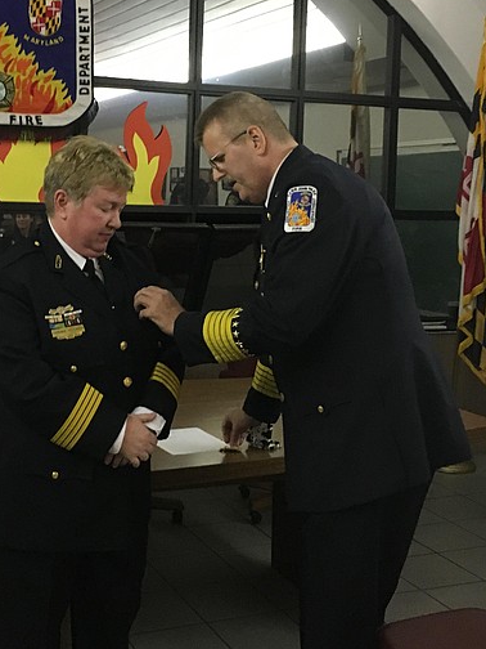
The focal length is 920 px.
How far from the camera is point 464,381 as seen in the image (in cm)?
626

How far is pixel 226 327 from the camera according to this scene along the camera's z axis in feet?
7.02

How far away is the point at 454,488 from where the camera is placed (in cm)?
537

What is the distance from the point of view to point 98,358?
2.15 metres

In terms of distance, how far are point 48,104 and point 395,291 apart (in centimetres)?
344

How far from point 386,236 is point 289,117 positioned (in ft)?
12.6

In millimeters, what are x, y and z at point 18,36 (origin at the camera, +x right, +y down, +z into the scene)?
(-1248, -1599, 4935)

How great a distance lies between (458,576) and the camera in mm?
4090

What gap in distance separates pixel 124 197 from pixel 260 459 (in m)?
1.05

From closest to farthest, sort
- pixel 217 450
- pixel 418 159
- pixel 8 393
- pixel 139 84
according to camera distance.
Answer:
pixel 8 393 < pixel 217 450 < pixel 139 84 < pixel 418 159

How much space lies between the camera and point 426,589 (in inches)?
155

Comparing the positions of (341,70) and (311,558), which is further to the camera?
(341,70)

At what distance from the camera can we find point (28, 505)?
83.2 inches

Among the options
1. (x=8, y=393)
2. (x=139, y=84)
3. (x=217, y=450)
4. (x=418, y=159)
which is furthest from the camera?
(x=418, y=159)

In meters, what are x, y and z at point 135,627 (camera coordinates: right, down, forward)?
(-0.40, 1.10, 3.44)

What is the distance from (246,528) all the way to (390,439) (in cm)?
249

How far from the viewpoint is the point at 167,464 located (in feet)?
9.03

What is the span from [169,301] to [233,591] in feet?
6.34

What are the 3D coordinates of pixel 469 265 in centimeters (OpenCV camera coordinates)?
(138, -36, 570)

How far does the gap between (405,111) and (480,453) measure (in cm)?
232

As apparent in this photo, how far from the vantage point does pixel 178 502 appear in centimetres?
441

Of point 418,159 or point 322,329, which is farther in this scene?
point 418,159

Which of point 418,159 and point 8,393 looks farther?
point 418,159
